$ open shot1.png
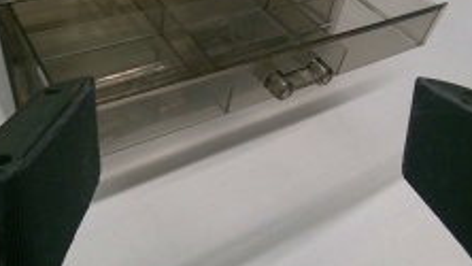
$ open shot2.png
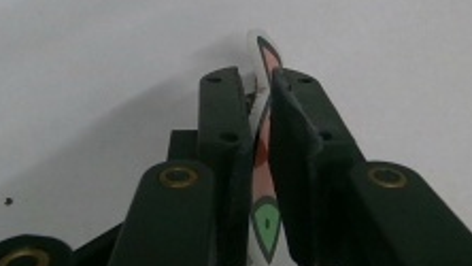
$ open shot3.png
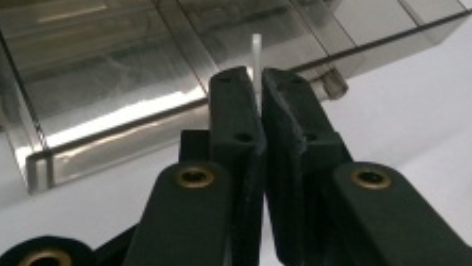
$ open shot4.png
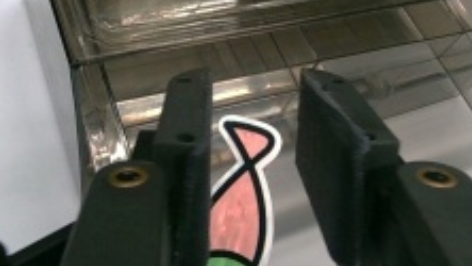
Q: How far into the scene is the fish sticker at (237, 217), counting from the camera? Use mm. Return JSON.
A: {"answer_mm": 134}
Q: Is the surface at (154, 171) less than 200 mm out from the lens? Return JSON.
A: {"answer": true}
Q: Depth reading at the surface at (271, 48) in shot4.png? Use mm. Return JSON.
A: {"answer_mm": 166}
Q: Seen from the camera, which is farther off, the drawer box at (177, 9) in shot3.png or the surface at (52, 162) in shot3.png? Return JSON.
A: {"answer": "drawer box at (177, 9) in shot3.png"}
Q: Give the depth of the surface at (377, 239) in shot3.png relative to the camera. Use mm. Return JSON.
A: {"answer_mm": 63}
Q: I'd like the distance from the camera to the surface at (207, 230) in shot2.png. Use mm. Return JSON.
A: {"answer_mm": 63}
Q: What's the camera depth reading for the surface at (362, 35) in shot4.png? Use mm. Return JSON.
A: {"answer_mm": 180}
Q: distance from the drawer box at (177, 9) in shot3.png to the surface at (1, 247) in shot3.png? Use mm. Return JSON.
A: {"answer_mm": 134}
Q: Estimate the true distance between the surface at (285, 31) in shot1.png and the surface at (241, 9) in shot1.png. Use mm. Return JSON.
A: {"answer_mm": 36}
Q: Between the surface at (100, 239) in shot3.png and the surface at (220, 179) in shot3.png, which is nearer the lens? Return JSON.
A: {"answer": "surface at (220, 179) in shot3.png"}
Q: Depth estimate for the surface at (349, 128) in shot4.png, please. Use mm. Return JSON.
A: {"answer_mm": 81}
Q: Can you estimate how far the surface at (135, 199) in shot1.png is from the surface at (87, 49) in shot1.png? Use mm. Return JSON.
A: {"answer_mm": 85}
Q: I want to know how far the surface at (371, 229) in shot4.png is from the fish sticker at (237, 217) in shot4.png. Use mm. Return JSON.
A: {"answer_mm": 60}
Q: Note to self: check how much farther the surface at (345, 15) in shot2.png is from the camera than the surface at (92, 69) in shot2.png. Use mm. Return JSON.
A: {"answer_mm": 29}
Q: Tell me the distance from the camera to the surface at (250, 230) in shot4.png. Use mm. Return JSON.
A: {"answer_mm": 134}
